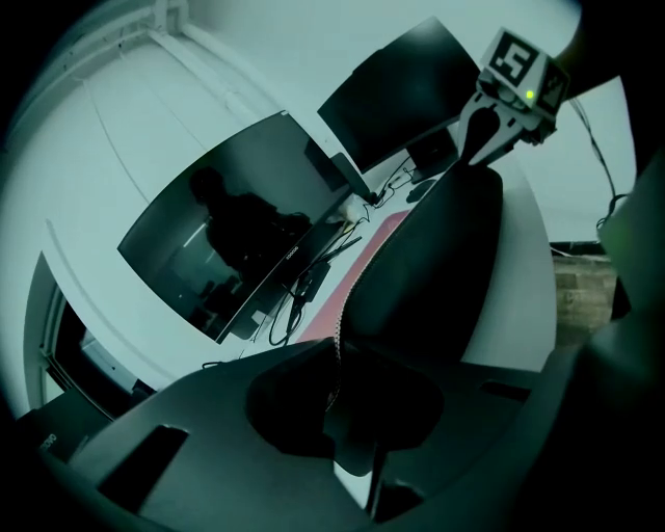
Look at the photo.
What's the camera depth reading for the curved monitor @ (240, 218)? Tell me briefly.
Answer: Approximately 345 mm.
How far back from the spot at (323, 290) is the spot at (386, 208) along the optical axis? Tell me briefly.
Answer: Just about 103 mm.
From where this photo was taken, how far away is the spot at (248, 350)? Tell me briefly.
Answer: About 423 mm.
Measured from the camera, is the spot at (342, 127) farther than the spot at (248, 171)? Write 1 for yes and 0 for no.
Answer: 1
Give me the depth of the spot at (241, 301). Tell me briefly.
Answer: Maybe 354 mm.
